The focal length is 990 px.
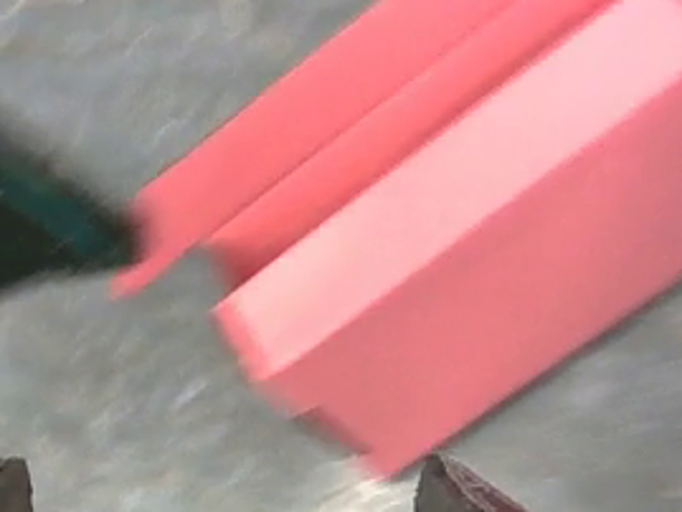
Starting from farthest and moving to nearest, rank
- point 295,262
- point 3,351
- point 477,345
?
1. point 3,351
2. point 477,345
3. point 295,262

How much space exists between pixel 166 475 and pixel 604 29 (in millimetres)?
183

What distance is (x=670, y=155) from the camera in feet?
0.76

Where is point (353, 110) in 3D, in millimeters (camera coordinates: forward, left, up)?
(238, -2, 33)

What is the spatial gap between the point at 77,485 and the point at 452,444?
0.410 ft

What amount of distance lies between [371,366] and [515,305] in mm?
39

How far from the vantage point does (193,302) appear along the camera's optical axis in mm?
325

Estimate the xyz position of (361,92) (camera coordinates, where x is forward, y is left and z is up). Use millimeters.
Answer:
(237, -4, 37)

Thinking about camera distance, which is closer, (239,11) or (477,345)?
(477,345)

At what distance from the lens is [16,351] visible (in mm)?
340

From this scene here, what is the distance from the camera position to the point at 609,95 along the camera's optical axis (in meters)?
0.22

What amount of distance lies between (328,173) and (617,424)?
0.11 metres

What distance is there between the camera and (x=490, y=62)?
238 millimetres

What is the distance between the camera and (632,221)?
243 mm

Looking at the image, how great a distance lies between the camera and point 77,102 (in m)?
0.37

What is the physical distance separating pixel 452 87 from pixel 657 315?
0.09 m

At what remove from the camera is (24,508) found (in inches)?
5.38

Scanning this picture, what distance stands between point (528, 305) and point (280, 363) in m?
0.07

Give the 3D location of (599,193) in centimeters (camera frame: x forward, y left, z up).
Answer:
(22.9, -5.7, 1.3)

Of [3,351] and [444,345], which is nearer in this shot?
[444,345]

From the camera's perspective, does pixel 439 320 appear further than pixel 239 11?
No

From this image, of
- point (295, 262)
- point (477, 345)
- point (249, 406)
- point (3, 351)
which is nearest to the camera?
point (295, 262)

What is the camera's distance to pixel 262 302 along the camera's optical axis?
22.7 centimetres
